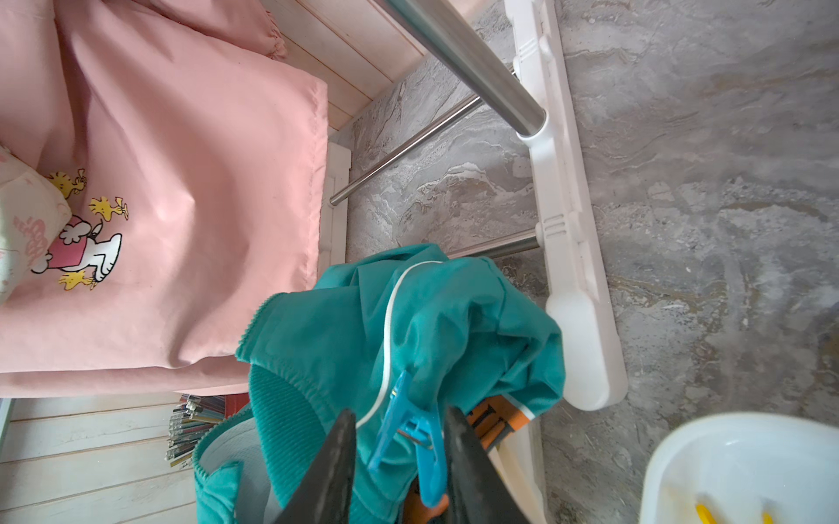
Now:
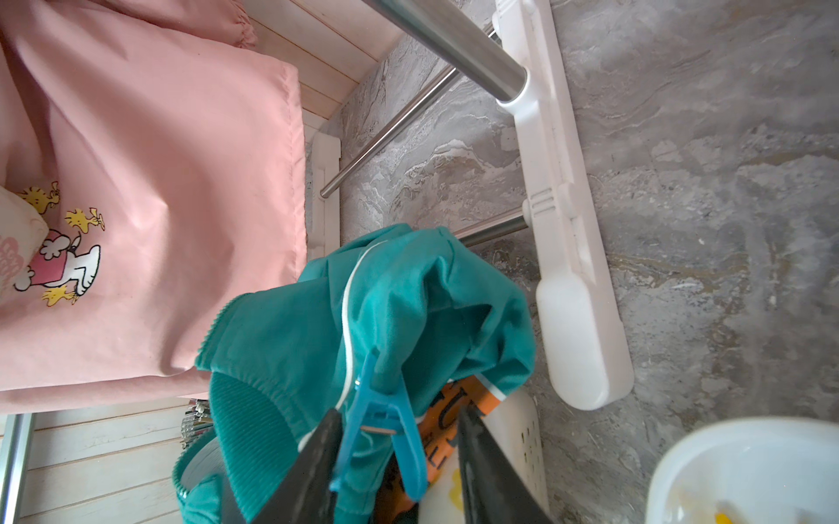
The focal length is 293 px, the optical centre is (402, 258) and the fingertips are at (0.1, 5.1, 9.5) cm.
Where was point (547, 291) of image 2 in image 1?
[556, 306]
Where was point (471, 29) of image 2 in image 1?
[500, 69]
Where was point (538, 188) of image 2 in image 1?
[551, 214]
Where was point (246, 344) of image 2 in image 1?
[284, 341]
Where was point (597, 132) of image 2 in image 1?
[601, 169]
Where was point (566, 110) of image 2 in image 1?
[576, 148]
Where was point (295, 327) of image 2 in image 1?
[327, 331]
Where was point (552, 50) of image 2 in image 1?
[565, 95]
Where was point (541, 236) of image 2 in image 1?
[552, 256]
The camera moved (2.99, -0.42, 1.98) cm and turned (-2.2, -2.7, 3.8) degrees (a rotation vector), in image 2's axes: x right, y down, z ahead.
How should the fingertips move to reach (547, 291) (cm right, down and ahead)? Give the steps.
Same point in image 1: (556, 306)
Lens distortion: small
With the camera's turn undone = (556, 306) rotated by (2.2, 2.7, -3.8) degrees = (576, 285)
Parallax in x = 576 - 547 = 29 px
Pixels from centre = 576 - 402 = 174 px
Depth = (focal length * move right - pixels from centre * move ahead) / parallax = (293 * 2.99 - 174 * 1.98) / 29 = (876.07 - 344.52) / 29 = 531.55 / 29 = 18.3 cm
Right of the camera ≈ 9.1 cm
Down from the camera ≈ 1.9 cm
From the fingertips = (right, down, depth) - fingertips = (9.1, 1.9, 18.3) - (0.1, 5.1, 9.5) = (9.0, -3.2, 8.8) cm
Between the fingers? no
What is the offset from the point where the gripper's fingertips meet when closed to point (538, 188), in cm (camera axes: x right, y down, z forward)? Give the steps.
Same point in image 1: (551, 214)
Lens distortion: small
With the camera's turn undone = (551, 214) rotated by (2.2, 2.7, -3.8) degrees = (566, 191)
Parallax in x = 566 - 538 = 28 px
Pixels from centre = 566 - 402 = 164 px
Depth = (focal length * move right - pixels from centre * move ahead) / parallax = (293 * 2.99 - 164 * 1.98) / 28 = (876.07 - 324.72) / 28 = 551.35 / 28 = 19.7 cm
Right of the camera ≈ 9.2 cm
Down from the camera ≈ -4.4 cm
From the fingertips = (right, down, depth) - fingertips = (9.2, -4.4, 19.7) - (0.1, 5.1, 9.5) = (9.1, -9.5, 10.2) cm
Between the fingers? no
